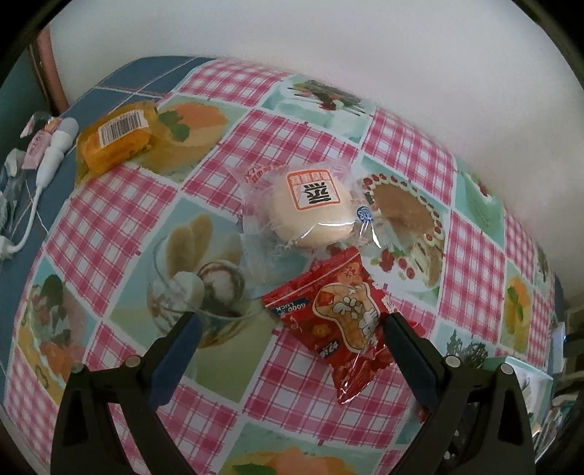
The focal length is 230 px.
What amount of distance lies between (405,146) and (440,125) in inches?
4.15

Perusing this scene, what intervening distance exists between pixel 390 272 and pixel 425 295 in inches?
1.59

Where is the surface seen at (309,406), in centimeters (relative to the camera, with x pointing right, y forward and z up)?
(1.2, 12.3, -10.3)

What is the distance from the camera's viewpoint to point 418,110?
232 millimetres

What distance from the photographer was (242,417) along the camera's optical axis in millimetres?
113

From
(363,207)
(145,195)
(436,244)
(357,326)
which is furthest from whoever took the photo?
(436,244)

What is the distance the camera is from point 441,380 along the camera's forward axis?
0.184 feet

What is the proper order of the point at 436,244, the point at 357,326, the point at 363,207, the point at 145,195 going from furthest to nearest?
1. the point at 436,244
2. the point at 145,195
3. the point at 363,207
4. the point at 357,326

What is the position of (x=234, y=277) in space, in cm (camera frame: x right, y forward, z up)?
(-3.8, 14.7, -1.8)

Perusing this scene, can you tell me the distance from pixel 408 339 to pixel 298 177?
0.105 m

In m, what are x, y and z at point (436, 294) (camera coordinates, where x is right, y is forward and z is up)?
(0.128, 0.164, -0.038)

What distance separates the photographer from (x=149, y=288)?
134 millimetres

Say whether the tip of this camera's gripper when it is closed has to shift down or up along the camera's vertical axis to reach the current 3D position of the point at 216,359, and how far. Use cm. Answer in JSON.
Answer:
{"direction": "down", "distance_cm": 3.5}

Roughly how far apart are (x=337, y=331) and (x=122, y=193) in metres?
0.204

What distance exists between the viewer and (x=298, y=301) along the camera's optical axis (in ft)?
0.424

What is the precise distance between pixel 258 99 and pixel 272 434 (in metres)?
0.306

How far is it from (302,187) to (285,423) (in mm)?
150

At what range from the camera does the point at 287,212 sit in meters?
0.126

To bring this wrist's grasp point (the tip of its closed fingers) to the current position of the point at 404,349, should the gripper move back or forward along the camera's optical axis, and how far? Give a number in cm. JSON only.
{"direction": "back", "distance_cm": 4.8}

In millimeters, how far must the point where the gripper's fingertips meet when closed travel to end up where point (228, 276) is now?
48

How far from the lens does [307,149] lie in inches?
7.59

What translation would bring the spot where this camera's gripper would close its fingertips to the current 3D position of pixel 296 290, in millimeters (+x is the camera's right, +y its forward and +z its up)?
(4, 2, 11)

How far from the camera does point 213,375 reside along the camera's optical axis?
0.121 metres

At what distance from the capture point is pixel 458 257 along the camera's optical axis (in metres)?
0.183

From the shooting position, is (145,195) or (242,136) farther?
(242,136)

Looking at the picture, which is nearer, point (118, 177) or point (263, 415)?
point (263, 415)

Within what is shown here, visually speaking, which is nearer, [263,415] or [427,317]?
[263,415]
